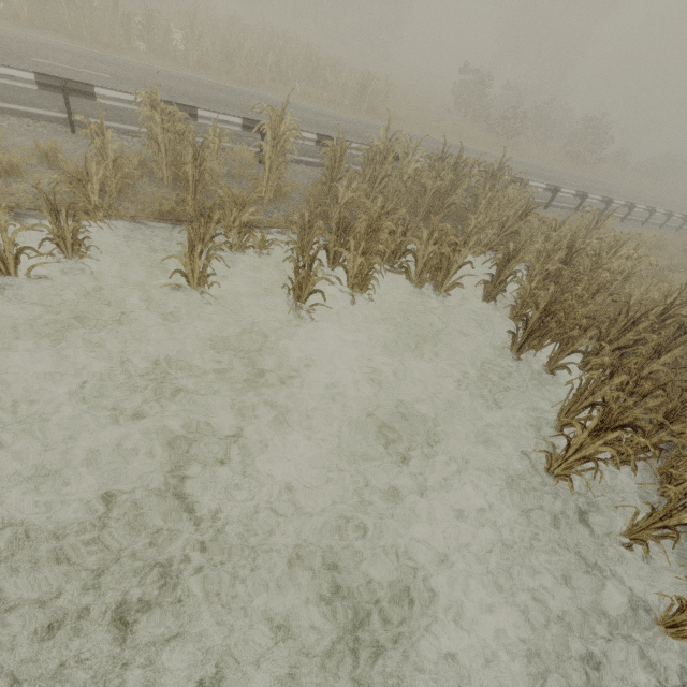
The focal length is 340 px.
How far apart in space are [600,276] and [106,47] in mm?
18453

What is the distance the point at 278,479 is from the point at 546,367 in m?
5.44

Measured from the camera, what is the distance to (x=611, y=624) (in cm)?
379

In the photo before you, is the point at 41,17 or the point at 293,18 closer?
the point at 41,17

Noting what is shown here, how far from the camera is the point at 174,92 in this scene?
10.6 metres

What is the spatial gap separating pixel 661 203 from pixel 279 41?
29.1m

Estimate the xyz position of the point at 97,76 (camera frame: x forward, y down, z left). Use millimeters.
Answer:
(9672, -7511, 6937)

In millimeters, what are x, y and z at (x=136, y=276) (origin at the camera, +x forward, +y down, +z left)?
(6023, -1176, 3623)

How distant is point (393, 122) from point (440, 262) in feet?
53.0

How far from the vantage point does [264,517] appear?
3871 millimetres

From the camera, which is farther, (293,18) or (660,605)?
(293,18)

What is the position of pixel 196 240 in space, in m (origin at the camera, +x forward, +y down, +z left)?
(6.16, -1.84, 2.63)

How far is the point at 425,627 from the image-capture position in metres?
3.46

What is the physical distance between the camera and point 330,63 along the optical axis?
1867 cm

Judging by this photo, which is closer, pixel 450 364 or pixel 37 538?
pixel 37 538

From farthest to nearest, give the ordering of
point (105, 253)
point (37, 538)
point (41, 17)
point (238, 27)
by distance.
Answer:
point (238, 27), point (41, 17), point (105, 253), point (37, 538)

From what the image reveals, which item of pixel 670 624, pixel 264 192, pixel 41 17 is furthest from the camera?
pixel 41 17

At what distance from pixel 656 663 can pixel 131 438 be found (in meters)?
6.22

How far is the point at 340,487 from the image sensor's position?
434 centimetres

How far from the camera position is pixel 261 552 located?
3.63m

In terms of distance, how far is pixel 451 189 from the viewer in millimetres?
8742
